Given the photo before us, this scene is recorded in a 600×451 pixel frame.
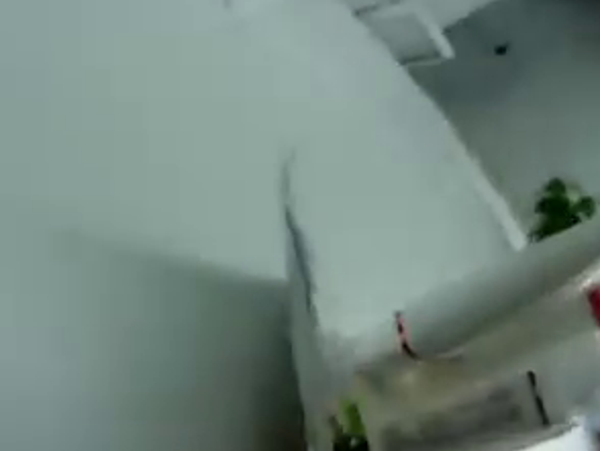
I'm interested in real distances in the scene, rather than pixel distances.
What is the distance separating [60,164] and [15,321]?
6.4 centimetres

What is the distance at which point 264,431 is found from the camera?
5.79 inches

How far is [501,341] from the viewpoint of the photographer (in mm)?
195

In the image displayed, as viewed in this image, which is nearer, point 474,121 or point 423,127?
point 423,127

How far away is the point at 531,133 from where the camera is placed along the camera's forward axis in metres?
2.628

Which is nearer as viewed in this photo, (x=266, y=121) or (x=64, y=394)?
(x=64, y=394)

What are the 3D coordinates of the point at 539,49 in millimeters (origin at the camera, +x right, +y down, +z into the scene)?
(1810, -1435, 2802)

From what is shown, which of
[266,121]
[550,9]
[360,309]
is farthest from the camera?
[550,9]

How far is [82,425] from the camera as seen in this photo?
0.317 ft

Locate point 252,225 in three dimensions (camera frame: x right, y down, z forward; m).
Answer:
(-0.023, 0.000, 0.210)

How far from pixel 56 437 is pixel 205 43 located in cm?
25.9

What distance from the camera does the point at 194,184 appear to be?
0.194 m

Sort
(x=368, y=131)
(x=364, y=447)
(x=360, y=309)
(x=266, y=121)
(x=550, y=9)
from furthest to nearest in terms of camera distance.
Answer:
(x=550, y=9)
(x=368, y=131)
(x=266, y=121)
(x=360, y=309)
(x=364, y=447)

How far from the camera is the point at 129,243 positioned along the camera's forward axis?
0.147m

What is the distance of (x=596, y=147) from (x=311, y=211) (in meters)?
2.795

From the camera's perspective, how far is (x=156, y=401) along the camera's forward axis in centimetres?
12.0

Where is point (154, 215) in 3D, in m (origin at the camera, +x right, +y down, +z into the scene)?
(-0.057, -0.005, 0.164)

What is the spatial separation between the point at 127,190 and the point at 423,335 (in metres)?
0.143

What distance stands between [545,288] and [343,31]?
2.271 feet

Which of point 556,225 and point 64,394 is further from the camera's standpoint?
point 556,225

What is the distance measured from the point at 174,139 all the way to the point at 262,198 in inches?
2.28

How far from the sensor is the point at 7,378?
0.087 m

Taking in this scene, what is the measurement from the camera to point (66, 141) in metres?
0.147
